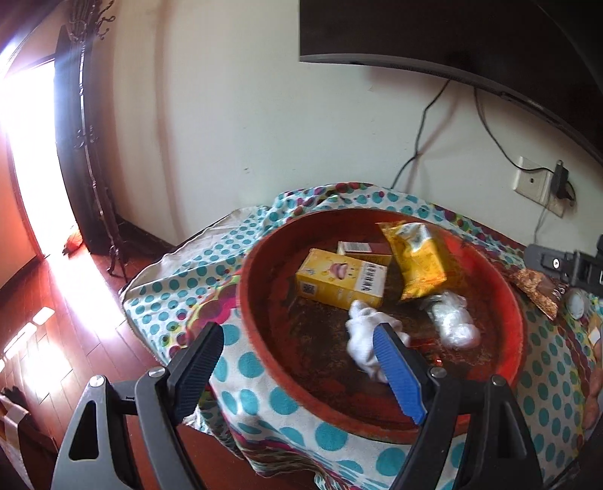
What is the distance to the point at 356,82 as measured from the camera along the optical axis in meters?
0.404

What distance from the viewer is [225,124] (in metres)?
0.638

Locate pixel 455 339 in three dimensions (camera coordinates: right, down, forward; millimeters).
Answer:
(146, 73, 169)

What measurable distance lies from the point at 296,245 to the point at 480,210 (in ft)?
1.466

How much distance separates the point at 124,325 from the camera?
859mm

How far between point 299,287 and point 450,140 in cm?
45.7

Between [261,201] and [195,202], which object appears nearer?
[261,201]

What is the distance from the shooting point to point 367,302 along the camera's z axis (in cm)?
21.4

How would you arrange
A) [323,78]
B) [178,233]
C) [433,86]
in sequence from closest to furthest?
[433,86] → [323,78] → [178,233]

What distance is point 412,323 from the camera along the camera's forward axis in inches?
8.50

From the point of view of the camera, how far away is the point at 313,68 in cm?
42.6

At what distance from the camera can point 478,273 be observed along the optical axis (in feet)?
0.845

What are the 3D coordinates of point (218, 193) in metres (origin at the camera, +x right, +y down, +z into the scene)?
(-0.302, -0.251, 0.818)

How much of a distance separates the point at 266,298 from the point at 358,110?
47.0cm

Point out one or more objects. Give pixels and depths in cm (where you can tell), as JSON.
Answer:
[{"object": "red tray", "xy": [381, 422]}, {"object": "dotted cloth", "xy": [245, 366], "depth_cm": 17.9}]

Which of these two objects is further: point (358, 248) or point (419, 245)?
point (358, 248)

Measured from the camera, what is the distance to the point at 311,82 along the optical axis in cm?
45.1

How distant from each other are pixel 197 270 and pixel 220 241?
15.2cm
